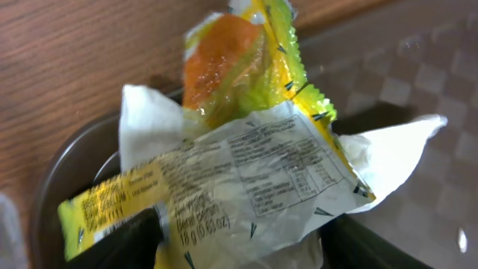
How far left or right, up or down, and forward or back must the fingertips move to reach the wrapper located at (x=246, y=172)? Answer in a sentence.
Your fingertips get to the wrapper located at (x=246, y=172) if you move the hand 0.3 centimeters to the right, 2.0 centimeters up and 0.4 centimeters forward.
how much to nudge the hand left or right for the tray located at (x=418, y=75)
Answer in a sentence.
Laterally, the tray located at (x=418, y=75) lies away from the gripper tips by 8.5 centimeters to the right.
Compute the distance along the gripper's forward axis from the finger tips to the tray located at (x=418, y=75). Answer in a sentence.
The forward distance from the fingertips along the gripper's pointing direction to the tray located at (x=418, y=75) is 4.4 centimeters.
tell me up or down in the wrist image to point at the tray located at (x=418, y=75)
Answer in a sentence.
To be aimed dead at the tray located at (x=418, y=75), I should move in my camera view up.
